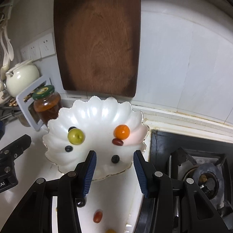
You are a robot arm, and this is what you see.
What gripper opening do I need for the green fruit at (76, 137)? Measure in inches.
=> ~2.0 inches.
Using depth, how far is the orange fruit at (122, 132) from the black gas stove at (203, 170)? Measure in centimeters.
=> ~24.2 centimeters.
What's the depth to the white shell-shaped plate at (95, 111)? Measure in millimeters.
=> ~380 millimeters.
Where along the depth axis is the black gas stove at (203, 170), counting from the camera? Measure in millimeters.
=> ~185 millimeters.
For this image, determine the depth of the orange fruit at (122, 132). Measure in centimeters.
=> ~29.8 centimeters.
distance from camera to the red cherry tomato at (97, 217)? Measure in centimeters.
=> ~16.5 centimeters.
